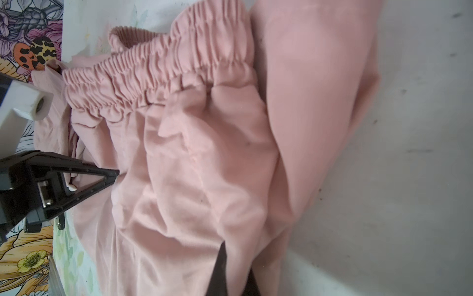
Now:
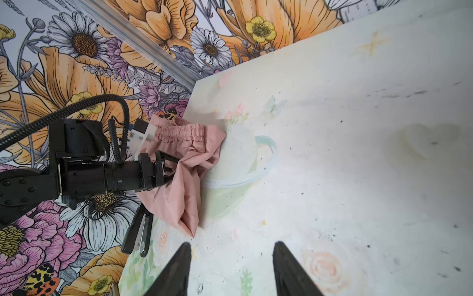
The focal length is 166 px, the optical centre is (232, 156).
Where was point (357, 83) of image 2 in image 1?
out of view
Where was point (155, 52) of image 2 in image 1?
out of view
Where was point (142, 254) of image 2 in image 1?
[59, 228]
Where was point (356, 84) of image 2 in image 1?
out of view
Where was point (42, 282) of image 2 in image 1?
out of view
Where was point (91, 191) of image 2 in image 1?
moved
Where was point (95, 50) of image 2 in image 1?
out of view
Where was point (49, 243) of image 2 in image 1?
out of view
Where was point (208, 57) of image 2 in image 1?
out of view
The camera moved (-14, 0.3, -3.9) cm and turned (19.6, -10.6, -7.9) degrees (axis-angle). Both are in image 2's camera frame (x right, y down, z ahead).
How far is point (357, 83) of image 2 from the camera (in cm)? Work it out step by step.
Same point in image 1: out of view, so can't triangulate
Depth by eye ≈ 21.5 cm
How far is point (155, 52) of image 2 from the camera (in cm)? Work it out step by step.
Same point in image 1: out of view, so can't triangulate
Depth by eye ≈ 53.6 cm
